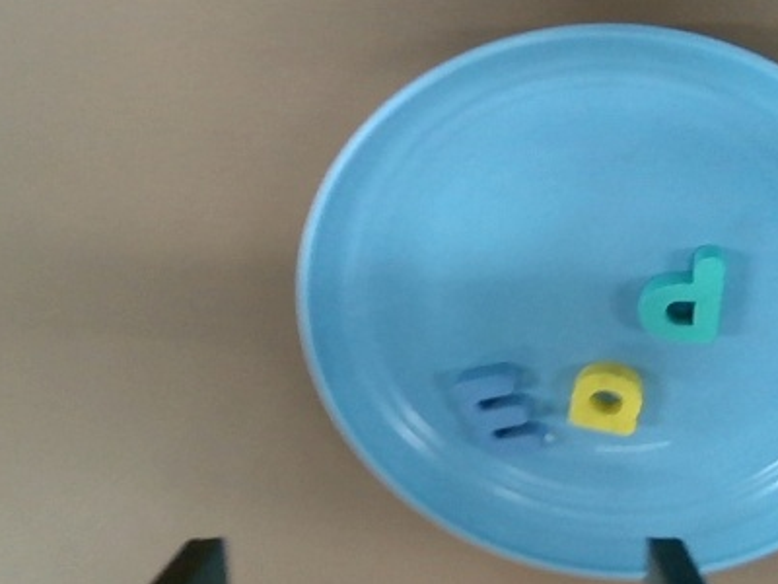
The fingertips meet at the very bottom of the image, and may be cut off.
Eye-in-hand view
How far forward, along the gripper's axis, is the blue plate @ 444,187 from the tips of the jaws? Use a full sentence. Looking down the gripper's axis, the fingertips are behind the blue plate @ 444,187 by 81 mm.
